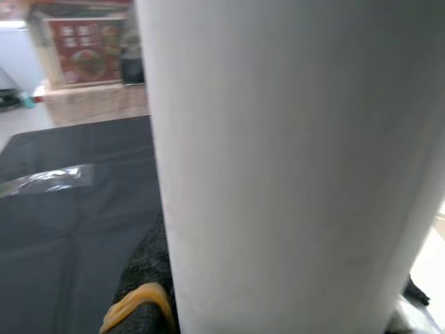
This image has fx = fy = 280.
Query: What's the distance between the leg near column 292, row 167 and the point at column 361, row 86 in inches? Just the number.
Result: 0.6
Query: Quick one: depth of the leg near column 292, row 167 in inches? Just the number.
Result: 1.8
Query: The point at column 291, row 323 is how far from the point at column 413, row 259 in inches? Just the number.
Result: 1.2
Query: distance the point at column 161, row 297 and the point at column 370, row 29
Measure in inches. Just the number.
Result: 2.6
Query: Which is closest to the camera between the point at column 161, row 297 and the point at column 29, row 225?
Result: point at column 161, row 297
